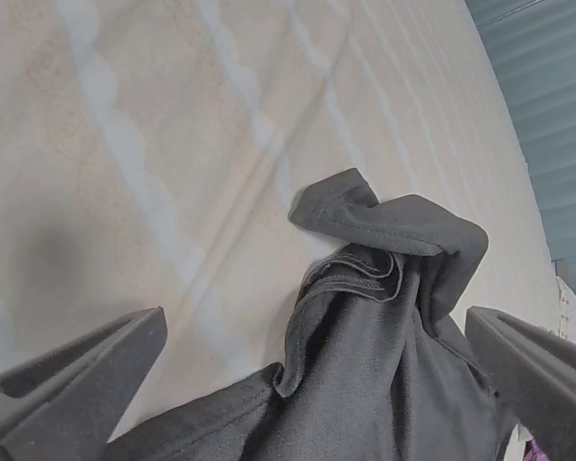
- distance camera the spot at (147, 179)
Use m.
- Roughly 0.129 m
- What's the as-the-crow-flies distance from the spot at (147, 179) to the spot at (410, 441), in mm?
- Roughly 239 mm
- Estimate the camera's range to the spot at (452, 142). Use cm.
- Roughly 40.2 cm
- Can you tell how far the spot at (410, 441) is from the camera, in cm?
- Roughly 21.1 cm
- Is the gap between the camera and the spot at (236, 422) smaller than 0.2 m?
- Yes
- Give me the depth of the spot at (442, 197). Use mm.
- Roughly 340 mm
